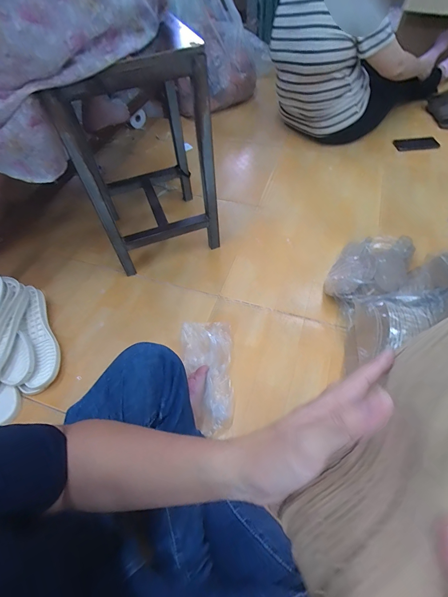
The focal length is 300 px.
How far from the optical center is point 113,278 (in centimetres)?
90.3

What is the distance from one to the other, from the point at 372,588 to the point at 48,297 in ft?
3.017

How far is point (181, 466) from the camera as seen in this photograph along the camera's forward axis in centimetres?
23.4

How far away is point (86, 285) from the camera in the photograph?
882mm

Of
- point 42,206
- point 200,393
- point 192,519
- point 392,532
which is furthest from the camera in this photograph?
point 42,206

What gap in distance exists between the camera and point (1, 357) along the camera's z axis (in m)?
0.699

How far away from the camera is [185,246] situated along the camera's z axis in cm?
95.8

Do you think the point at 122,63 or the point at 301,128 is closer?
the point at 122,63

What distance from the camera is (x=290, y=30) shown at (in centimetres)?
111.8

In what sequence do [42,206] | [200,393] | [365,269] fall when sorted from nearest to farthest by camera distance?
1. [200,393]
2. [365,269]
3. [42,206]

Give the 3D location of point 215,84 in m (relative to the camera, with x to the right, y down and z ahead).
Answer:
(-0.036, -0.937, 1.334)

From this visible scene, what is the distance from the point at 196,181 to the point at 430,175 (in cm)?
83.6

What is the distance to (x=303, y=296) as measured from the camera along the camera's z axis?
834 mm

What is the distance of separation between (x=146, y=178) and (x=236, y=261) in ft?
1.301

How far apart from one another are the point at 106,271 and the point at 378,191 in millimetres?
956

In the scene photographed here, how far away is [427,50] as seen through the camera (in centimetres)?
154.4

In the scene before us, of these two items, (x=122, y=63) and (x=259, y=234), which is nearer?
(x=122, y=63)

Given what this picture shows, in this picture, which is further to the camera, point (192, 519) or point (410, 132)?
point (410, 132)

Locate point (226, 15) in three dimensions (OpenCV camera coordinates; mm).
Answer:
(9, -1329, 1431)

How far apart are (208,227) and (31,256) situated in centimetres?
61.3

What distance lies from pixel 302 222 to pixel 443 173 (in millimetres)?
583

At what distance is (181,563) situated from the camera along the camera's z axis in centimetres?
44.2

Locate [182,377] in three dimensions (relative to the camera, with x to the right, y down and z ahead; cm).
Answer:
(-7.1, 13.5, 52.2)
